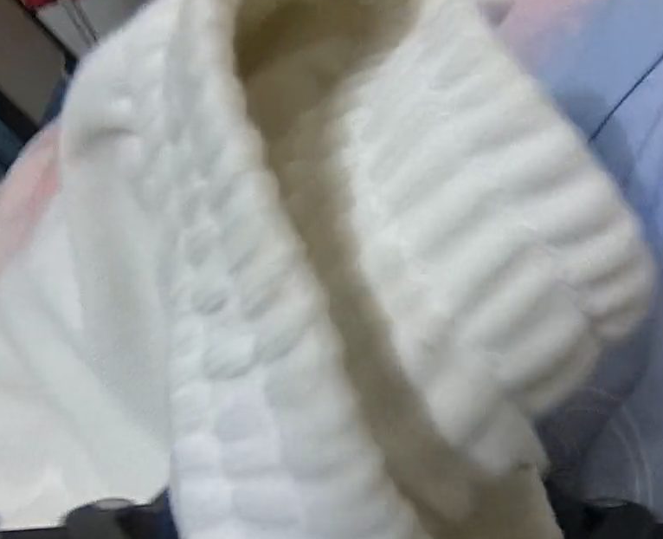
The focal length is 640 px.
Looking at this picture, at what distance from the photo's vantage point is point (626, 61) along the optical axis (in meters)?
0.18

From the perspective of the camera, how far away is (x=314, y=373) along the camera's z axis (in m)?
0.09

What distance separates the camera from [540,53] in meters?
0.21

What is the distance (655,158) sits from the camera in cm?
16.2

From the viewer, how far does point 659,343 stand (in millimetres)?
137
